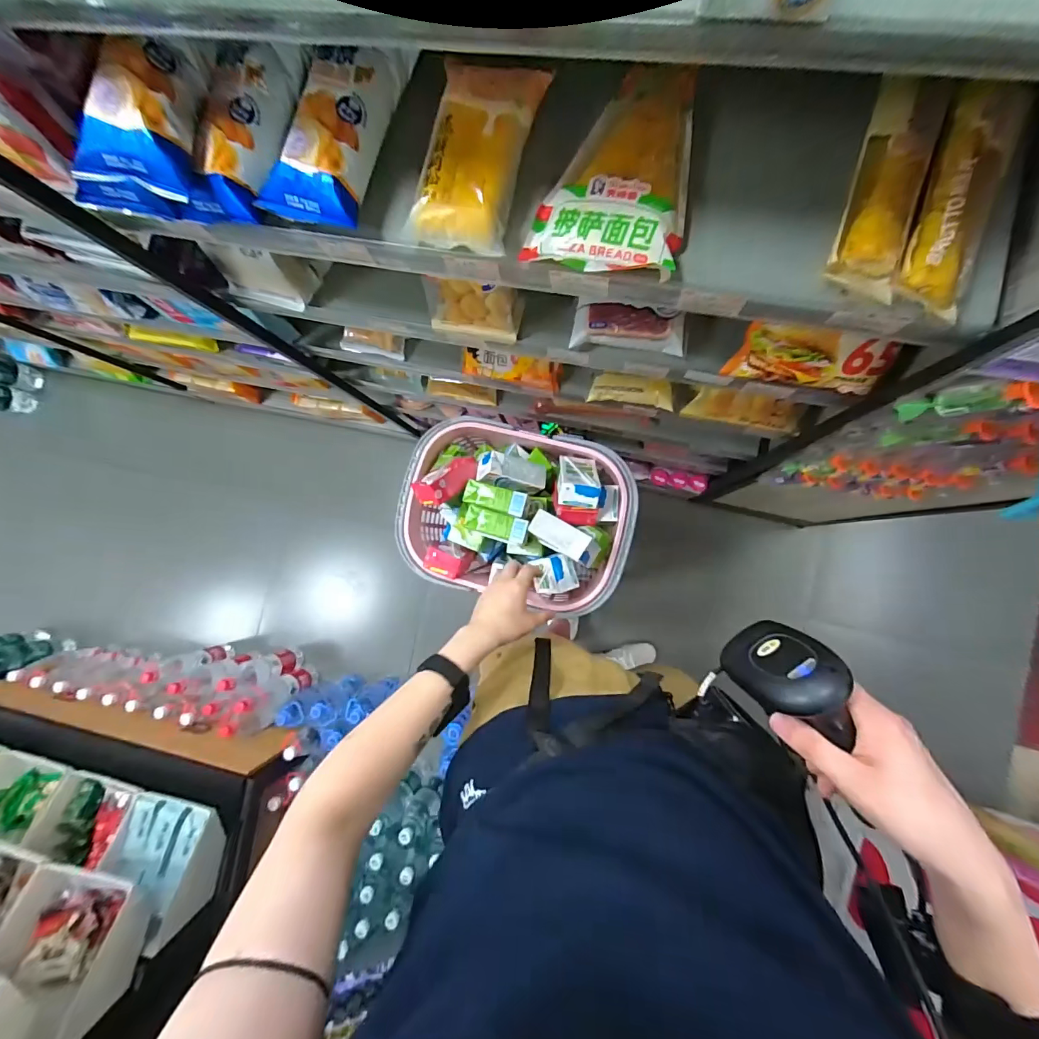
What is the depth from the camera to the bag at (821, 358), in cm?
49.3
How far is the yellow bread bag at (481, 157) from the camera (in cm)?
41.3
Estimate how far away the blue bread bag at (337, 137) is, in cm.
43.1
